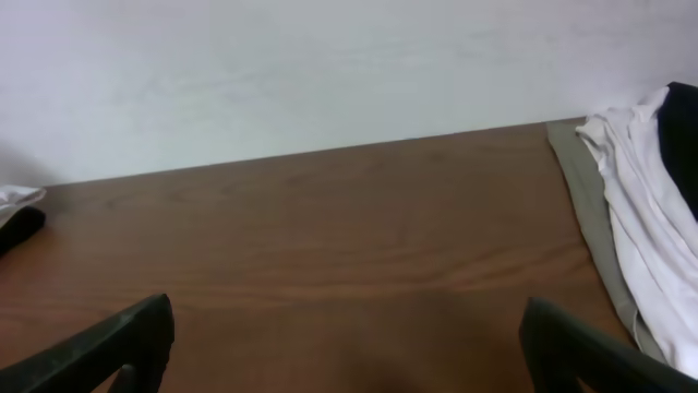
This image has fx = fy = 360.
Input: How far would the fingers have to move in a straight line to touch the white cloth near (652, 223)?
[A] 33.7 centimetres
[B] 61.5 centimetres
Output: A
